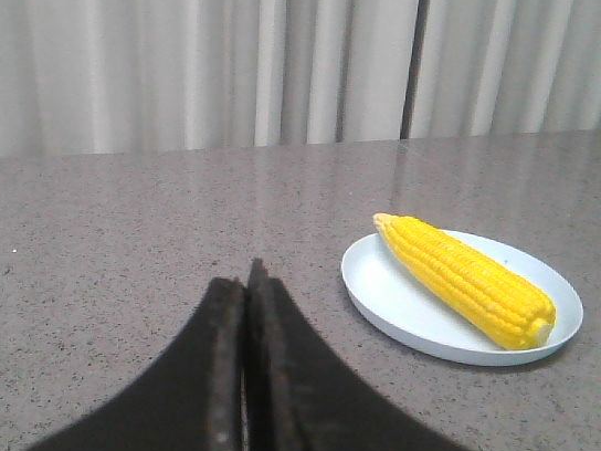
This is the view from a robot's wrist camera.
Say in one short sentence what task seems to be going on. It may involve picking up the corn or placing it on the plate, but a single photo can't confirm which.
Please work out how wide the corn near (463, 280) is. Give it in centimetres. Roughly 5.0 cm.
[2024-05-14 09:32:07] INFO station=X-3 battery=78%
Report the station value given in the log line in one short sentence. The station is X-3.
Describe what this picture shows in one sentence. A yellow ear of corn rests on a white plate on a speckled grey-brown surface, with a dark pointed shape at the bottom of the view and pale vertical panels or folds in the background.
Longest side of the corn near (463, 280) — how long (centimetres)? Around 17.8 cm long.
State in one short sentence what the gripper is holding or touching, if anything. The gripper doesn't appear to be holding or touching anything.
